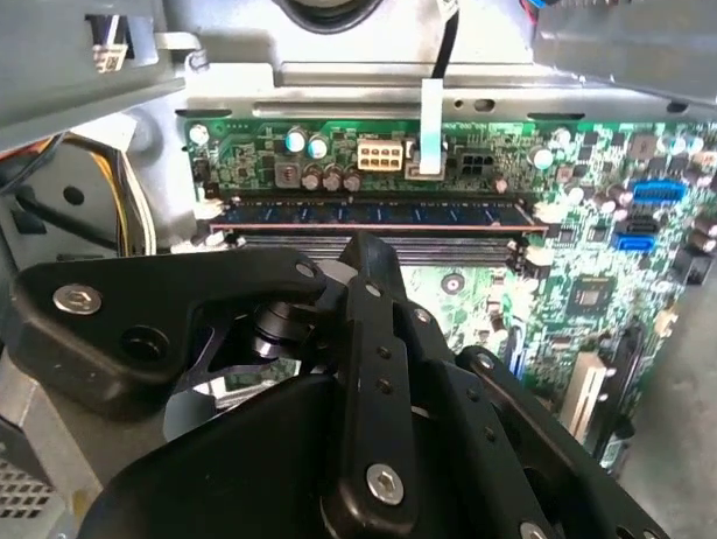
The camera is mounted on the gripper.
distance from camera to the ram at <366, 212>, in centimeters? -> About 19.3 cm from the camera.
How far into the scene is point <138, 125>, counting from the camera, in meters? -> Around 0.208 m.
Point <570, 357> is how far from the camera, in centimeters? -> 25.7 cm or so.
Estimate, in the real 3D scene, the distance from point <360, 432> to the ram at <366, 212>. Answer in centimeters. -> I'd say 13.3 cm.
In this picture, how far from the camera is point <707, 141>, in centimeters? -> 20.1 cm.
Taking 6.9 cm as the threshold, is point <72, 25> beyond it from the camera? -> yes
